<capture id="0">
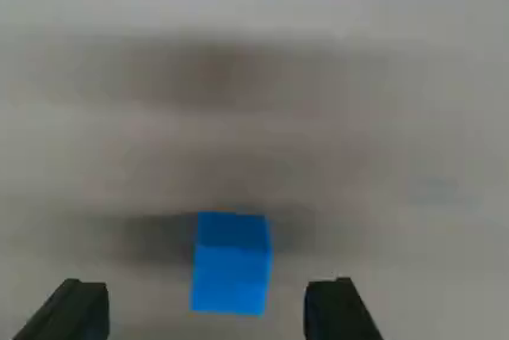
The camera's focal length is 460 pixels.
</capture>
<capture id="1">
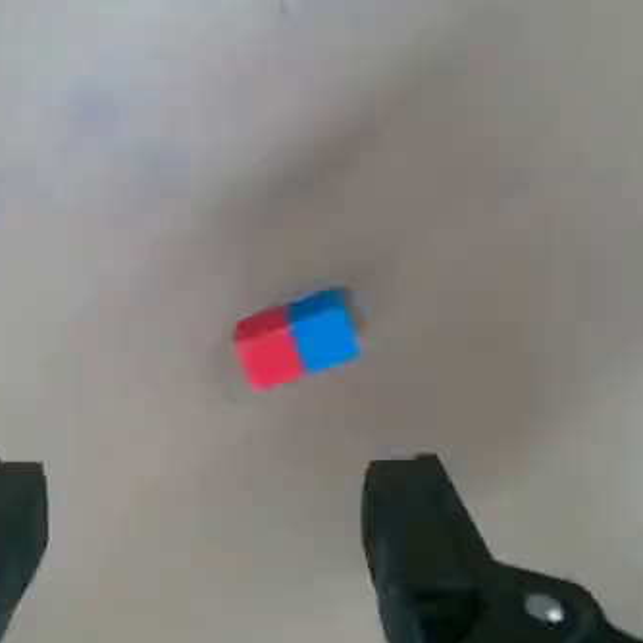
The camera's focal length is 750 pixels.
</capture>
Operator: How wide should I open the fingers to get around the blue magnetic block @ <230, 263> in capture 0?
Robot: Approx. 0.035 metres
